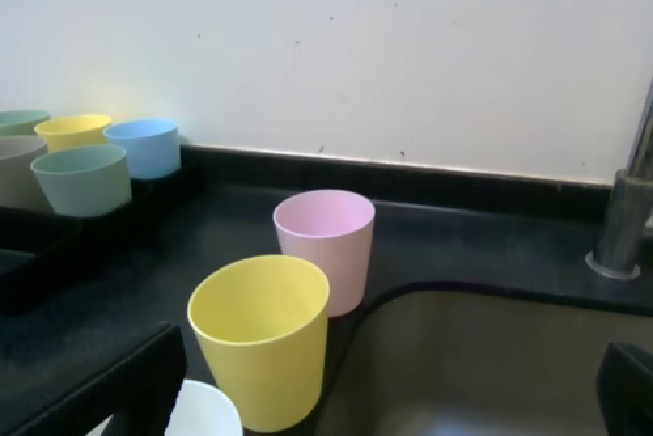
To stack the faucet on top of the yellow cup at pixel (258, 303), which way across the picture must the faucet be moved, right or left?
left
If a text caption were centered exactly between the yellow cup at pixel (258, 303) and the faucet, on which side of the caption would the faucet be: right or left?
right
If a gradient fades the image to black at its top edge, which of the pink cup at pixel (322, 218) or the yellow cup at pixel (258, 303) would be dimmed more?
the pink cup
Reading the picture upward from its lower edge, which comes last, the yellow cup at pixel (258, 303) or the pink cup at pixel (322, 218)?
the pink cup
